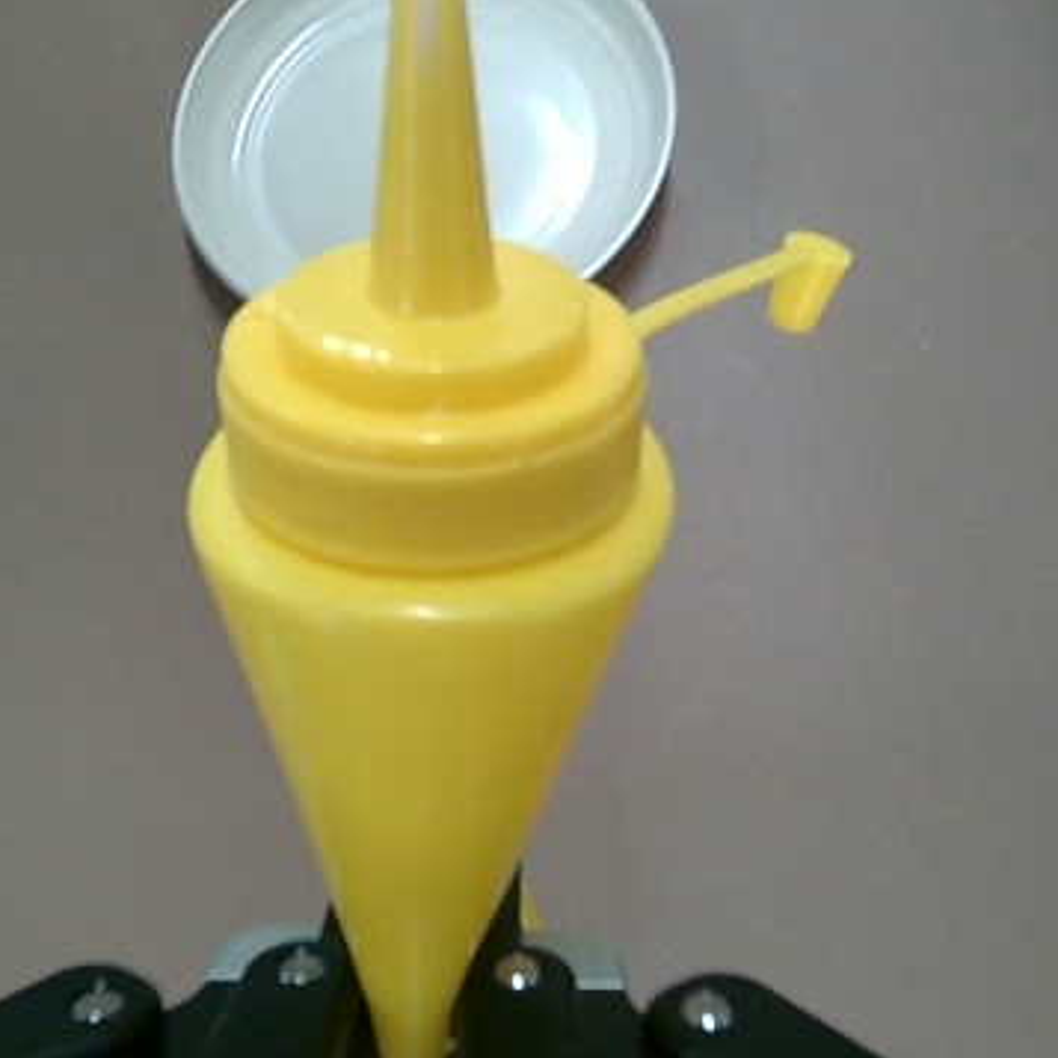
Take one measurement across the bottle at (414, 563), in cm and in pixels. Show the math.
Real span ≈ 4.2 cm
Edges: (198, 468), (612, 651)
Span in the image = √((612 − 198)² + (651 − 468)²) = 453 px
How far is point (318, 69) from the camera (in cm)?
48.0
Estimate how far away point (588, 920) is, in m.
0.379
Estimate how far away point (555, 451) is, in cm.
9.6
